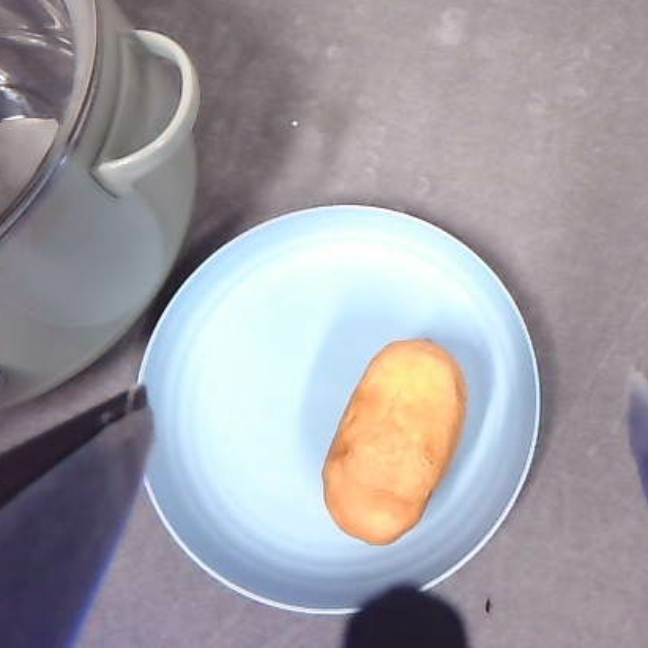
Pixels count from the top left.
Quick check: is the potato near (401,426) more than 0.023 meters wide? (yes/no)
Yes
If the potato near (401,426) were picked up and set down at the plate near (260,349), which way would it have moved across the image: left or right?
Left
